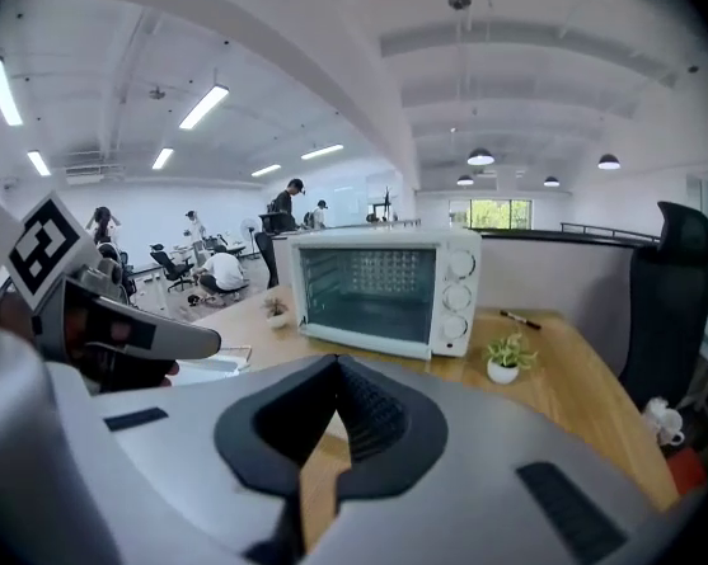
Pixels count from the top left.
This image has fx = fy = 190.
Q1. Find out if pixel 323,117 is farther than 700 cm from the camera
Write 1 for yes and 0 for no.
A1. 0

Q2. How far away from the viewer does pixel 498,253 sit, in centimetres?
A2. The distance between the lens and pixel 498,253 is 53.8 cm.

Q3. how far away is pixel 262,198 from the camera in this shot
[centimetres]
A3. Relative to the camera, pixel 262,198 sits at a depth of 516.8 cm.

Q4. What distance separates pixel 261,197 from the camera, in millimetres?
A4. The z-distance from the camera to pixel 261,197 is 5159 mm.

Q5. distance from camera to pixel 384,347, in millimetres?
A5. The camera is separated from pixel 384,347 by 412 mm.

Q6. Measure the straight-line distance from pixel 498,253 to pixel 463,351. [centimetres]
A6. A straight line from pixel 498,253 to pixel 463,351 would be 37.7 cm long.

